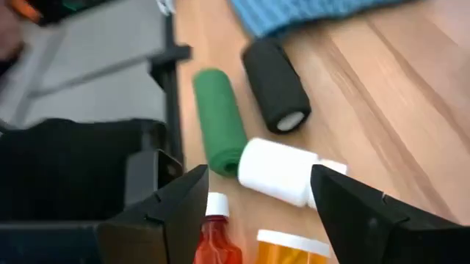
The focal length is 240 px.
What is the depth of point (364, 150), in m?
0.183
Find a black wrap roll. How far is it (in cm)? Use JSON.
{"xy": [275, 83], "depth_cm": 20.0}
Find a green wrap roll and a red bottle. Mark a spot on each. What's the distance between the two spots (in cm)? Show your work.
Green wrap roll: pixel (219, 119), depth ~ 19.5 cm
Red bottle: pixel (215, 235), depth ~ 16.0 cm
Offset across the image ~ 8.0 cm
Depth offset = 19.5 - 16.0 = 3.5 cm
Distance = sqrt(offset across the image**2 + depth offset**2) = sqrt(8.0**2 + 3.5**2) = 8.7 cm
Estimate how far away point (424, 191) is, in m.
0.160
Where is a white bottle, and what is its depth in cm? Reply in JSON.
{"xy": [277, 171], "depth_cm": 16.0}
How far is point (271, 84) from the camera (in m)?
0.200
